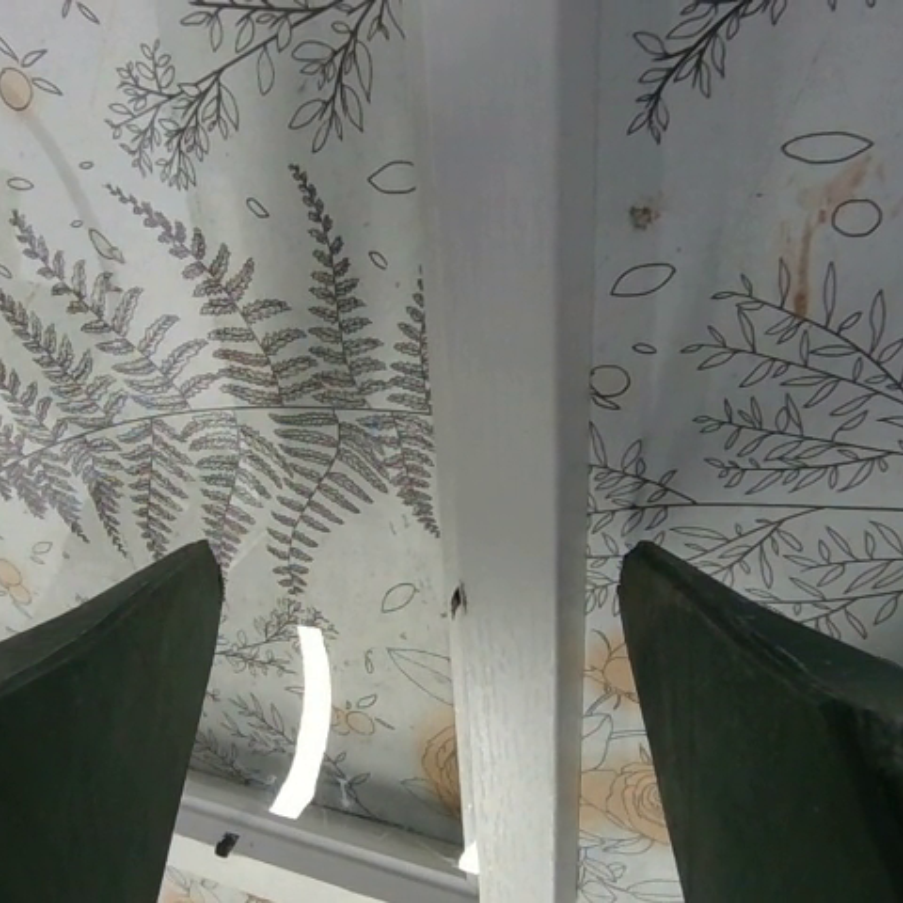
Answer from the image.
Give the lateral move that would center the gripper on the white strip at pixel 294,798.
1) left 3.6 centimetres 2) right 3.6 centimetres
1
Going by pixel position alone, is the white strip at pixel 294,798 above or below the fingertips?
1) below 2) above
1
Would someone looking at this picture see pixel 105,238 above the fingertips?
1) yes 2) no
1
